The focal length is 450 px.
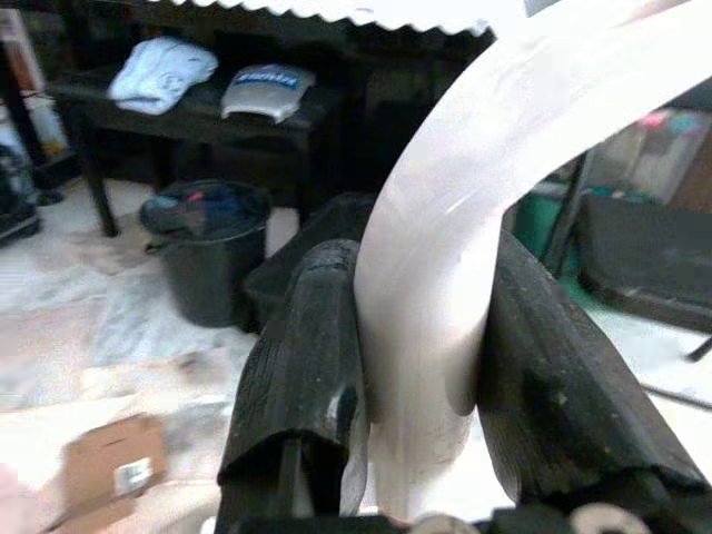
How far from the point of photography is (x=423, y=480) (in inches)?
3.38

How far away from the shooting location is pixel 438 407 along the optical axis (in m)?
0.07

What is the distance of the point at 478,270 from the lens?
6.1 centimetres

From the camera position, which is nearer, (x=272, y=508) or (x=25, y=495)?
(x=272, y=508)

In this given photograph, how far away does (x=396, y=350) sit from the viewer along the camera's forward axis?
65 millimetres

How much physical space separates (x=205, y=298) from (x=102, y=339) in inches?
10.12

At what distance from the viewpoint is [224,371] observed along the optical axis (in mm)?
958

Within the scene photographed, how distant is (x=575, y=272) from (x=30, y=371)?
108.5 centimetres

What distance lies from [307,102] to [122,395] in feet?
2.38

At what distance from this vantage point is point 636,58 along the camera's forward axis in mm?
81

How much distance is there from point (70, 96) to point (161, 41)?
25.1 centimetres

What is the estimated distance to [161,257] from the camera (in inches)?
37.22

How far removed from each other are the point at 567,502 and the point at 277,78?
3.423 ft

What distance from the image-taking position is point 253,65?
110.6cm

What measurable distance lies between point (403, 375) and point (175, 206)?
1005mm

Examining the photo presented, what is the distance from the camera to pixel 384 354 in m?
0.07

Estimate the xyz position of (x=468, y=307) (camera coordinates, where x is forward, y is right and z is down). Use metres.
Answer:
(0.063, 0.015, 0.007)

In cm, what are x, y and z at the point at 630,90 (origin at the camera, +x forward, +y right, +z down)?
(8.4, 5.1, -3.1)

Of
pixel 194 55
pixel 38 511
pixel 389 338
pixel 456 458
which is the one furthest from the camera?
pixel 194 55

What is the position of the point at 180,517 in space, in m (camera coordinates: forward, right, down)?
(0.737, -0.294, 0.430)

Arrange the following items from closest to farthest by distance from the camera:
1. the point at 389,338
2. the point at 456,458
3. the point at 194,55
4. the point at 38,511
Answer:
the point at 389,338 < the point at 456,458 < the point at 38,511 < the point at 194,55

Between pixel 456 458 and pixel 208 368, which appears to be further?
pixel 208 368

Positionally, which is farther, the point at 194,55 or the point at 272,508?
the point at 194,55
